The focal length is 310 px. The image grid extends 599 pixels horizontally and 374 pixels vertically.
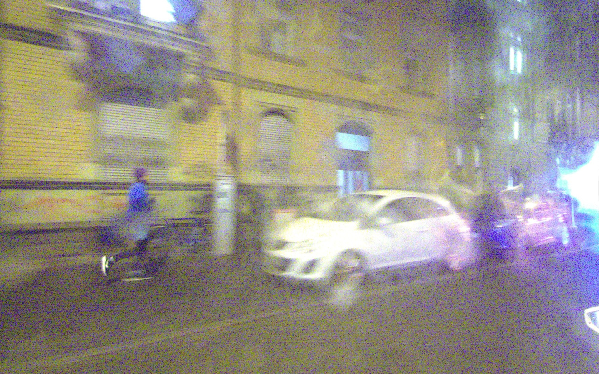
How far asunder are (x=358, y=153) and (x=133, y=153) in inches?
257

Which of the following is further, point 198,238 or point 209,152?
point 209,152

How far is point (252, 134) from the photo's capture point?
26.3ft

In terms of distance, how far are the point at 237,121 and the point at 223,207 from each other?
7.37ft

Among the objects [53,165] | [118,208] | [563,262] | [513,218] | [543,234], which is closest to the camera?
[118,208]

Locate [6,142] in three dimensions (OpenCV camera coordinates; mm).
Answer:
(-5258, -803, 5459)

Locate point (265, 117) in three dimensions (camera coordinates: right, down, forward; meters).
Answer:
(-1.00, -1.89, 8.44)

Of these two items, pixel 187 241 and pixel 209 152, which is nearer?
pixel 187 241

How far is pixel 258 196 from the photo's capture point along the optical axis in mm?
7063

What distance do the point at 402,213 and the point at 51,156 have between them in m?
6.53

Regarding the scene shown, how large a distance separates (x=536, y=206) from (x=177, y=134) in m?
8.78

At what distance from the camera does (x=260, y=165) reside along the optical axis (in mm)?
8325

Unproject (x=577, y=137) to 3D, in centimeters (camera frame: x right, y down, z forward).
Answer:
(1675, -305, 1869)

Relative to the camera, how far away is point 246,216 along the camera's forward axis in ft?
25.5

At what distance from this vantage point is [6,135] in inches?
215

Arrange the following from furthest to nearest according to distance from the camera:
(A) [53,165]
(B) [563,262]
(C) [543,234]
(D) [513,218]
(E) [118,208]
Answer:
1. (C) [543,234]
2. (D) [513,218]
3. (B) [563,262]
4. (A) [53,165]
5. (E) [118,208]

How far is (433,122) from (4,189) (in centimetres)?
1244

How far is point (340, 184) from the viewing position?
9632 millimetres

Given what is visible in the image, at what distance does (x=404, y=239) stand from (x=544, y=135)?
16.1 metres

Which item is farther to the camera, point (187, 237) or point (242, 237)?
point (242, 237)

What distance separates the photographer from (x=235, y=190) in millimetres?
7598

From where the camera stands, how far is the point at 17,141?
5.55 meters

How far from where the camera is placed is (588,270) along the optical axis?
5741 millimetres
